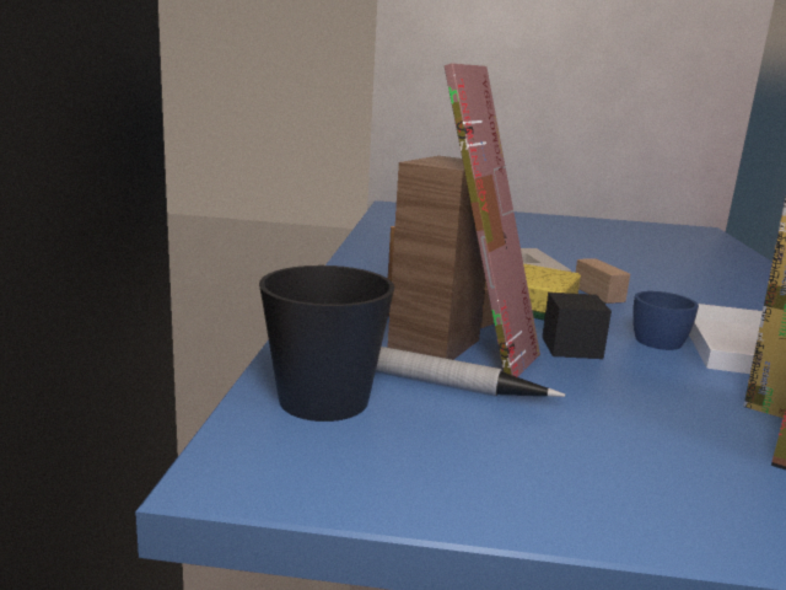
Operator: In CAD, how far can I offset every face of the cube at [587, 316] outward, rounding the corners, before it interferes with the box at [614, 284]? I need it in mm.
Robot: 109
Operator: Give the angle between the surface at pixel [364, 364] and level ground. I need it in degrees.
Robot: 81
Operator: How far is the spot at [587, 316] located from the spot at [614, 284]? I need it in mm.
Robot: 157
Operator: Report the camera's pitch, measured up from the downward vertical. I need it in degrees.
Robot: 72
